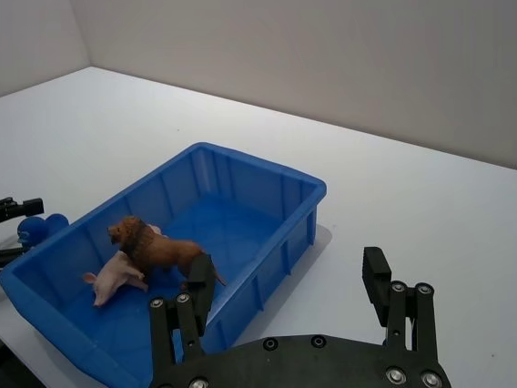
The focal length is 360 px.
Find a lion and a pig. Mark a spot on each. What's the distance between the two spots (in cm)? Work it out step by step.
Lion: pixel (157, 249), depth ≈ 32.3 cm
Pig: pixel (109, 280), depth ≈ 32.5 cm
Gap in the image plane ≈ 5.4 cm
Depth gap = 32.5 − 32.3 = 0.2 cm
Distance = √(gap in the image plane² + depth gap²) = √(5.4² + 0.2²) = 5.4 cm
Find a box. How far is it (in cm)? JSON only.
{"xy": [260, 169], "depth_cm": 39.1}
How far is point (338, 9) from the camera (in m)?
0.500
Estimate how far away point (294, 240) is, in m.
0.343
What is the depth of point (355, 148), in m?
0.533
